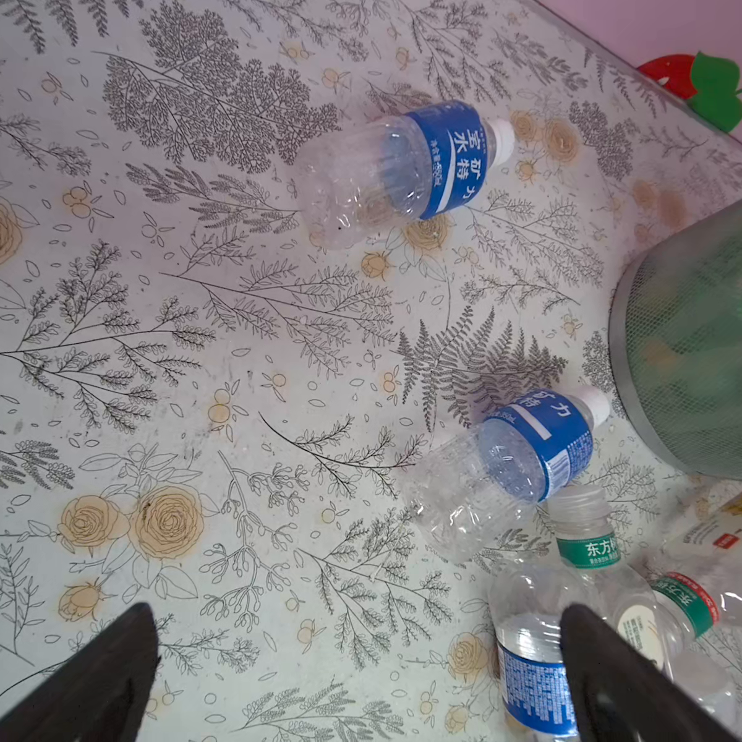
After a vertical cut through the gripper's center, which piece, left or right, should I keep to hold on to the green-printed label at (587, 552)? Format: JSON
Answer: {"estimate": "right"}
Does a band rising from the image's bottom edge touch the blue-labelled bottle at (393, 171) before it touches the green-printed label at (587, 552)? Format: JSON
Answer: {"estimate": "no"}
Would the green-printed label at (587, 552) have to shift left in the image to move horizontally toward the blue-labelled bottle at (393, 171)? Format: JSON
Answer: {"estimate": "yes"}
